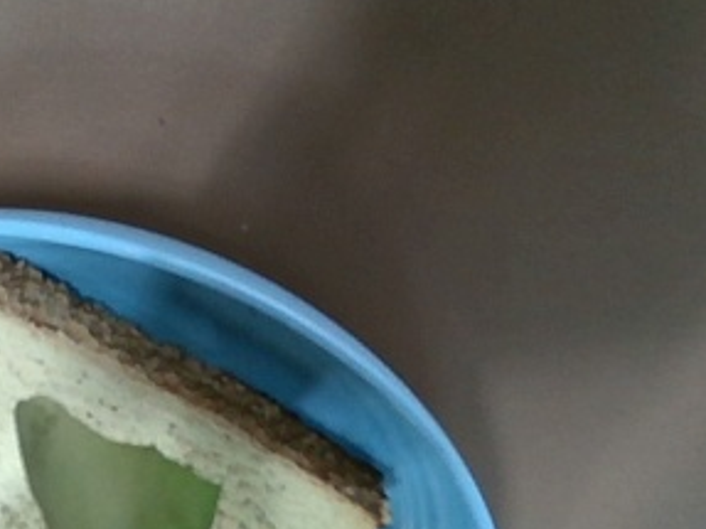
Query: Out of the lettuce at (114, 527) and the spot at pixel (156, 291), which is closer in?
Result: The lettuce at (114, 527)
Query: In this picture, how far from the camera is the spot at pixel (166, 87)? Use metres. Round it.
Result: 0.17 metres
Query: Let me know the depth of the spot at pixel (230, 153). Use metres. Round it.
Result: 0.18 metres
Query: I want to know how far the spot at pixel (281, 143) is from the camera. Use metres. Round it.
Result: 0.18 metres
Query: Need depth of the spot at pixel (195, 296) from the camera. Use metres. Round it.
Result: 0.19 metres
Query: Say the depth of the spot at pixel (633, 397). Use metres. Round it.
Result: 0.21 metres
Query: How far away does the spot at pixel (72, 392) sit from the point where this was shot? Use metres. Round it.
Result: 0.19 metres
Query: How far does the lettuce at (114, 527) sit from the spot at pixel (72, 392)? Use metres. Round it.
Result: 0.06 metres
